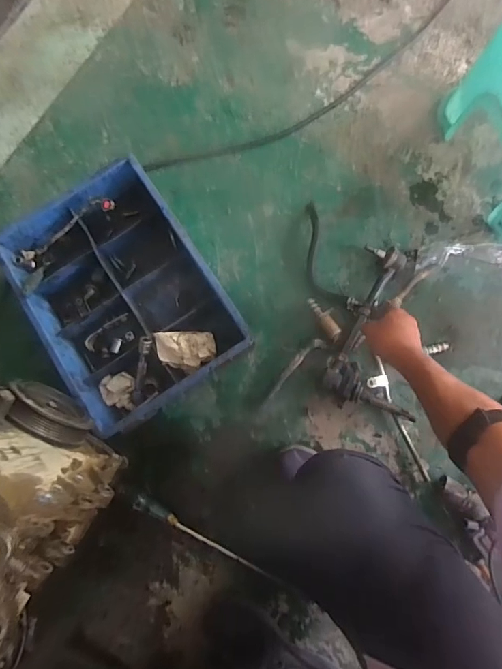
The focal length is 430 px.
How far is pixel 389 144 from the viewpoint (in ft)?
2.89

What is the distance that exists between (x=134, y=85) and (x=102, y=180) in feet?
0.97

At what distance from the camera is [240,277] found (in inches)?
33.61

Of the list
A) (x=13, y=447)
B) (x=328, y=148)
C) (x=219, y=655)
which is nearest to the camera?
(x=13, y=447)

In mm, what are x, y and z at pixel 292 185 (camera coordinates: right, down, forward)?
(84, -302, 863)

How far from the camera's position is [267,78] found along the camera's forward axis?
90.3 cm

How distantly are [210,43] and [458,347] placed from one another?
0.83 m

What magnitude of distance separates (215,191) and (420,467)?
663 millimetres

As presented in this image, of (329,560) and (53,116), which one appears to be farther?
(53,116)

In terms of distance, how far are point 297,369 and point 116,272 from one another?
402 millimetres

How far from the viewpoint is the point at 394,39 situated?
90.3 cm

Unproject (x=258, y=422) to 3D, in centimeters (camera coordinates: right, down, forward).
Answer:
(1.3, 16.5, 79.9)

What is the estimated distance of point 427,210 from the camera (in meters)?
0.86

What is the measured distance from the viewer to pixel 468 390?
44.2 centimetres

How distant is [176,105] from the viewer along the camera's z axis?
91.5 centimetres

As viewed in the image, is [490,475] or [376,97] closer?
[490,475]

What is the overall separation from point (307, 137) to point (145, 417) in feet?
2.12

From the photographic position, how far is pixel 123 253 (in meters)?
0.84

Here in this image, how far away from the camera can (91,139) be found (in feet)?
3.00

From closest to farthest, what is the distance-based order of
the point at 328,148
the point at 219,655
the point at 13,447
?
1. the point at 13,447
2. the point at 219,655
3. the point at 328,148

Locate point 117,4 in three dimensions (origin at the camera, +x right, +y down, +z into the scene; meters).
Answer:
(-0.302, -0.748, 0.963)

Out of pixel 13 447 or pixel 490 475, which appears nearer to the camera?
pixel 490 475

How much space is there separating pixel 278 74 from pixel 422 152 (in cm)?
34.4
